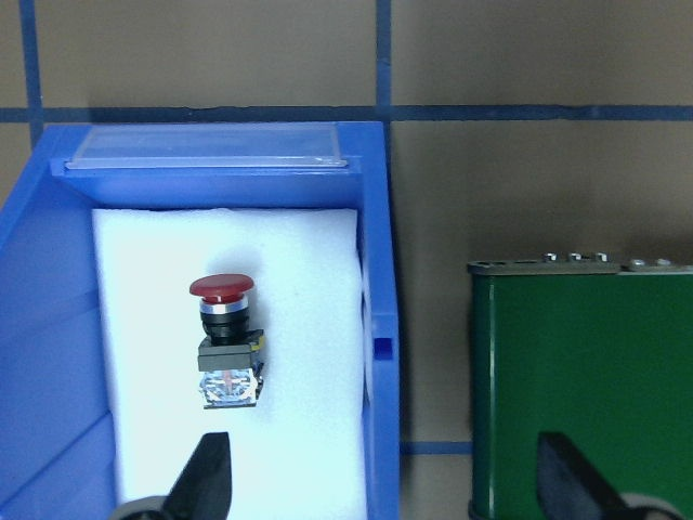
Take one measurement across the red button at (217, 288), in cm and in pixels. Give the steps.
Real size ≈ 3.6 cm
Endpoints: (189, 291), (252, 286)
Apparent size = √((252 - 189)² + (291 - 286)²) = 63 px
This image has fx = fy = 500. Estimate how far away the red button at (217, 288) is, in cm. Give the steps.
Distance from the camera = focal length · real size / apparent size = 500 · 3.6 / 63 = 28.6 cm
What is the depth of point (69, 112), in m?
0.342
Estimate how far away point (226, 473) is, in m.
0.143
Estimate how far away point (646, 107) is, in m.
0.337
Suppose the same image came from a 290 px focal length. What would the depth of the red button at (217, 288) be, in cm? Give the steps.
Distance from the camera = focal length · real size / apparent size = 290 · 3.6 / 63 = 16.6 cm
